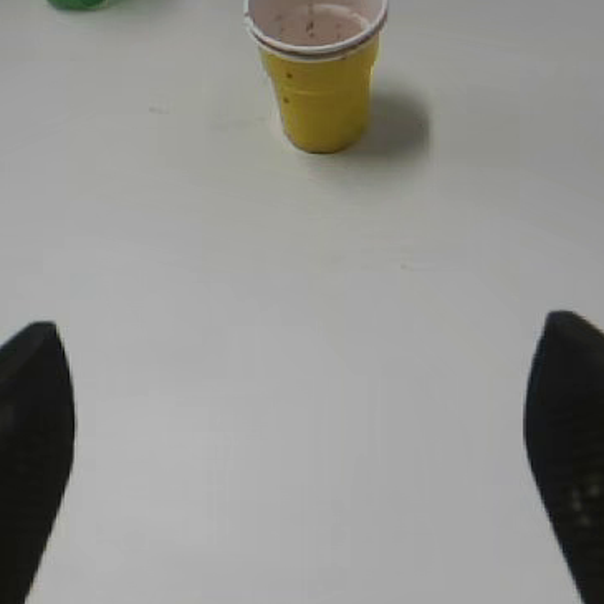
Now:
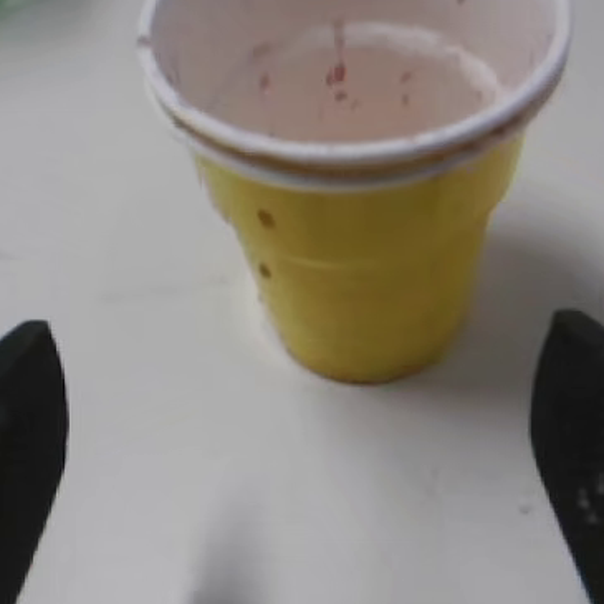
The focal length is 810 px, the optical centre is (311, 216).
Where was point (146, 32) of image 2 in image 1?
[247, 11]
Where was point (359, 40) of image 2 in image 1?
[319, 11]
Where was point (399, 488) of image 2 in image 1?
[339, 186]
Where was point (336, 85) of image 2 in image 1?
[310, 30]
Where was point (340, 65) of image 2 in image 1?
[311, 21]
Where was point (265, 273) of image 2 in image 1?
[286, 101]
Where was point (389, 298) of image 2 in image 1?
[332, 107]
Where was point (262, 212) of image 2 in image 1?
[287, 73]
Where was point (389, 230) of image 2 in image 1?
[330, 77]
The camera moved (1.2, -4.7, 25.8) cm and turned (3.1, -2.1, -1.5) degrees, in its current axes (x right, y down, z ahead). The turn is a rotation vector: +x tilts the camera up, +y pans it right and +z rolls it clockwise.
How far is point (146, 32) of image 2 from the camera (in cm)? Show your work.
In image 1: (247, 11)
Lens distortion: small
With the camera's turn undone = (247, 11) rotated by (-3.1, 2.1, 1.5) degrees = (282, 56)
Parallax in x = 282 - 146 = 136 px
Pixels from centre = 282 - 311 = -29 px
Depth = (focal length × move right - pixels from centre × move ahead) / parallax = (810 × 1.2 - (-29) × 25.8) / 136 = (972 - (-748.2)) / 136 = 1720.2 / 136 = 12.6 cm
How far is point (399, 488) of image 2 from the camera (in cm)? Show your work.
In image 1: (339, 186)
Lens distortion: small
With the camera's turn undone = (339, 186) rotated by (-3.1, 2.1, 1.5) degrees = (369, 231)
Parallax in y = 231 - 488 = -257 px
Pixels from centre = 231 - 216 = 15 px
Depth = (focal length × move down - pixels from centre × move ahead) / parallax = (810 × (-4.7) - 15 × 25.8) / (-257) = (-3807 - 387) / (-257) = -4194 / (-257) = 16.3 cm
